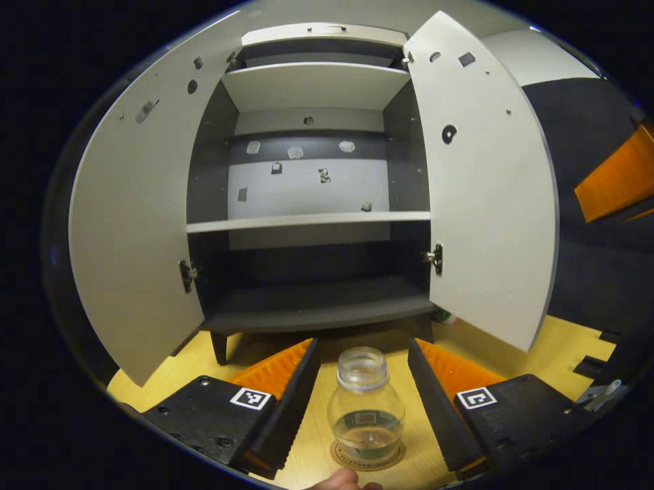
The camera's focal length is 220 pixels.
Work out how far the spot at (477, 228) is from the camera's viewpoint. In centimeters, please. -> 25.0 centimeters.
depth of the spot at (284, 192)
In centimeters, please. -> 60.9 centimeters.
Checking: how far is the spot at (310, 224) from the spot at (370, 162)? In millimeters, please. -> 287 millimeters.
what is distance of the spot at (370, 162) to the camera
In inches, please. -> 24.6 inches.
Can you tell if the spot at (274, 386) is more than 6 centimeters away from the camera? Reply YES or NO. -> YES.
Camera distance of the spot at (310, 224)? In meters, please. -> 0.592 meters.
